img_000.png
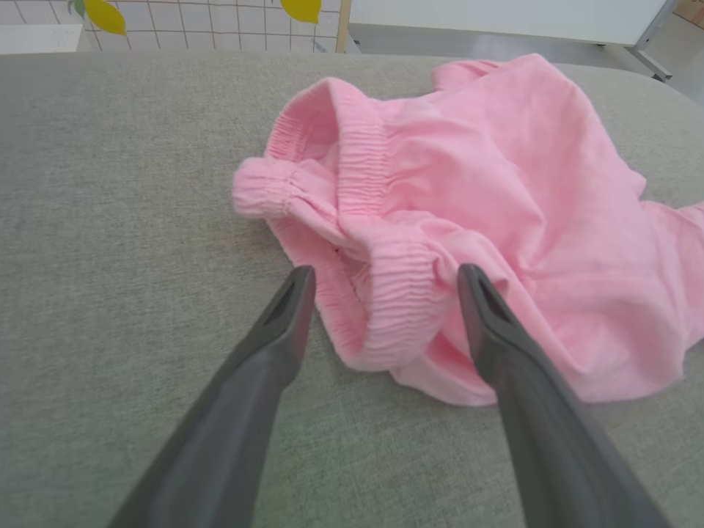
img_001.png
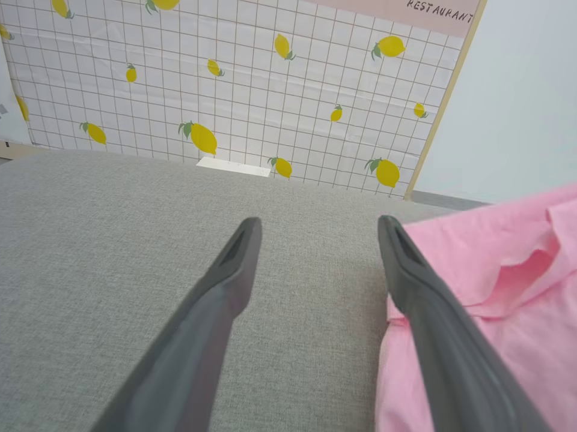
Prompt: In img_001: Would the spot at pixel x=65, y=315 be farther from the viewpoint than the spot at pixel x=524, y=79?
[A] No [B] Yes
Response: [A] No

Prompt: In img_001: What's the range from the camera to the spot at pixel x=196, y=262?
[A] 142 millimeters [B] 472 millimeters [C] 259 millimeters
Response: [C] 259 millimeters

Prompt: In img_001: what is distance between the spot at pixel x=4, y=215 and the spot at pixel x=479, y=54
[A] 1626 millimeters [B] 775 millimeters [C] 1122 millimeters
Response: [C] 1122 millimeters

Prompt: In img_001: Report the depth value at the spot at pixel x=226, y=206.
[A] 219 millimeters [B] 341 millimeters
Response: [B] 341 millimeters

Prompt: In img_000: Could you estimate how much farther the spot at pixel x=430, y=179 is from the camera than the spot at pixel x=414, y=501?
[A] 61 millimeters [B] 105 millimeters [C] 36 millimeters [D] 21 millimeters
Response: [D] 21 millimeters

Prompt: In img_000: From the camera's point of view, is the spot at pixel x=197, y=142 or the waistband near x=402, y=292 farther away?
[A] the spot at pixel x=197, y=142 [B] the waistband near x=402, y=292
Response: [A] the spot at pixel x=197, y=142

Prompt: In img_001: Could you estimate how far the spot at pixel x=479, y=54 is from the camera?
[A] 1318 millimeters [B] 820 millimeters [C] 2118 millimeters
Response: [B] 820 millimeters

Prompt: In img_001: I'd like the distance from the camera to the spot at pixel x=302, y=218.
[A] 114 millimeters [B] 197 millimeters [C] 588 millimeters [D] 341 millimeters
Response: [D] 341 millimeters

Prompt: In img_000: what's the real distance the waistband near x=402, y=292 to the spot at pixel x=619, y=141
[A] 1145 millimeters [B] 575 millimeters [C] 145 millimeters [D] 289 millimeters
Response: [D] 289 millimeters

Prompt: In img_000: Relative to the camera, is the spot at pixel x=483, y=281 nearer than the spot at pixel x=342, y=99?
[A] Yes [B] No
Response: [A] Yes

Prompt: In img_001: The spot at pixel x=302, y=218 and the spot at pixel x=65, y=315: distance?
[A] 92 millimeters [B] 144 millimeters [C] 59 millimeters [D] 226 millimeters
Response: [D] 226 millimeters

